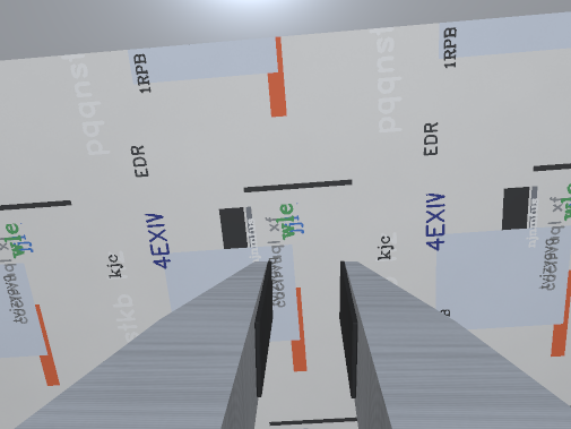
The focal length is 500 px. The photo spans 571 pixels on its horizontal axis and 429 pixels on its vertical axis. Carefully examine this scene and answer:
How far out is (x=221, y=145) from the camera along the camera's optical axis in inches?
7.42

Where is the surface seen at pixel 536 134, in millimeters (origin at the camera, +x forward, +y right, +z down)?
(185, 92, -30)

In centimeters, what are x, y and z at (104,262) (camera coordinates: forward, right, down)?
(20.4, -7.3, 1.9)

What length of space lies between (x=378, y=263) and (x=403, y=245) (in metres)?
0.012

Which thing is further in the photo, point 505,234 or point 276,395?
point 276,395

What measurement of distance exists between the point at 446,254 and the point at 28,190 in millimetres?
166

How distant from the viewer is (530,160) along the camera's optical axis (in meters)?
0.188

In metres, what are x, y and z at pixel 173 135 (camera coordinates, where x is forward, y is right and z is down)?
(0.188, -0.042, -0.030)

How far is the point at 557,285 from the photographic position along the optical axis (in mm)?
204

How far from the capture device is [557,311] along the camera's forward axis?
0.680ft

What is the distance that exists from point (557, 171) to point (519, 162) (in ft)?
0.050

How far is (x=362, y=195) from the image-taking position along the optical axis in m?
0.193

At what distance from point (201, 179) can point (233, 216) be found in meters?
0.019

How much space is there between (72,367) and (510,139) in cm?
20.3

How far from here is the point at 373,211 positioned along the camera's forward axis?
195 mm

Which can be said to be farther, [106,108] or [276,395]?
[276,395]

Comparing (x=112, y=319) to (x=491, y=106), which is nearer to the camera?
(x=491, y=106)

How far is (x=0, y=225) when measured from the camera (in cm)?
20.0

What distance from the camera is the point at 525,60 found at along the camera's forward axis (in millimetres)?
177

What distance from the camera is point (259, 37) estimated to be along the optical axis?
0.580ft

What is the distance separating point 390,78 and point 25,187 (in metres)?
0.144
